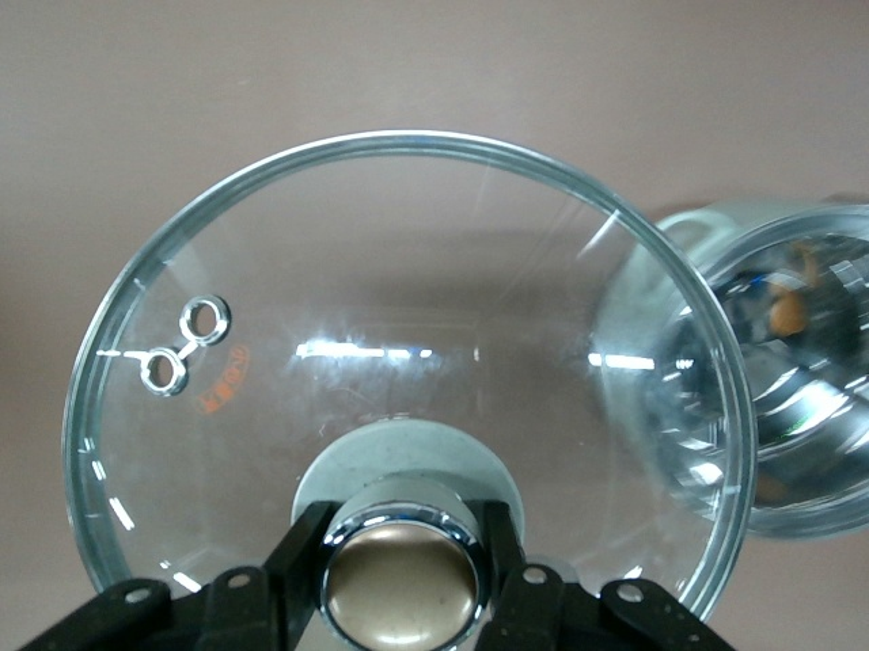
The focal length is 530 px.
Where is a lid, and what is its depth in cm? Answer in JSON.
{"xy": [363, 278], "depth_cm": 44.2}
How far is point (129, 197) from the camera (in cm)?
46.9
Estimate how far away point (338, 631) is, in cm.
12.9
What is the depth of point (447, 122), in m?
0.444
